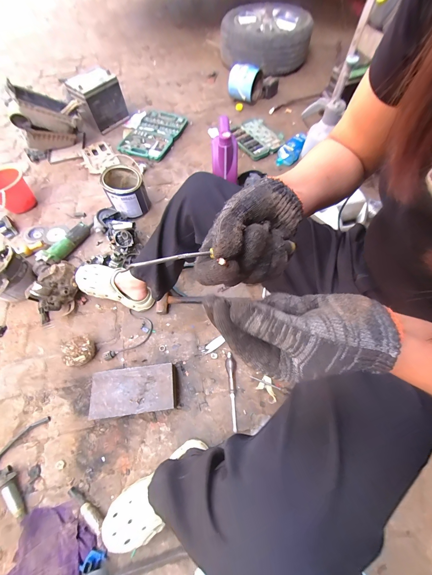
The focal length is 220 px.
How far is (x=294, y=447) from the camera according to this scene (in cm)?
25.1

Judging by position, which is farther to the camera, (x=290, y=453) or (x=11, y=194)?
(x=11, y=194)

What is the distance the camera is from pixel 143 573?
0.488 meters

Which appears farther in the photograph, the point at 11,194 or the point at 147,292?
the point at 11,194

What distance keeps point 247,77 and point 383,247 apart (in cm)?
146.2

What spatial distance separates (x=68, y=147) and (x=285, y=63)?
4.524ft

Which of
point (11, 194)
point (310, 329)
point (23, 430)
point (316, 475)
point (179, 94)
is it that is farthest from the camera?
point (179, 94)

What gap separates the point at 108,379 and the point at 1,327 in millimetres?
436

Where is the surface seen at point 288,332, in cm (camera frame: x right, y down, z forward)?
(5.3, 3.3, 16.3)

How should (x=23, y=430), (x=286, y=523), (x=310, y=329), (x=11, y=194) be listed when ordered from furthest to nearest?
(x=11, y=194), (x=23, y=430), (x=286, y=523), (x=310, y=329)

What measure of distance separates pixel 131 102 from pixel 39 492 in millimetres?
1674

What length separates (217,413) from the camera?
64.4cm

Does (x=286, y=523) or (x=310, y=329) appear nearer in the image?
(x=310, y=329)

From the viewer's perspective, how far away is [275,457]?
0.250 meters

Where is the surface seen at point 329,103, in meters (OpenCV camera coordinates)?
(0.446, -0.729, 0.885)

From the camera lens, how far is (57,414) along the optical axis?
0.632 metres

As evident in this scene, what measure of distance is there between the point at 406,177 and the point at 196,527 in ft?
1.448

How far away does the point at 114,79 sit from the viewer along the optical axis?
107.1cm

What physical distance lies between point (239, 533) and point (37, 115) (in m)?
1.373

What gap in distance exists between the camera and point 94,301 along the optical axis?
77.7cm

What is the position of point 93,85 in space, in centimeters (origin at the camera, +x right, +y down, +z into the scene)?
(-54.8, -90.7, 100.7)

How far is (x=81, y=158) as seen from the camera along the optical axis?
3.426 ft

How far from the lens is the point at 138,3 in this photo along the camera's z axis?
5.647 ft
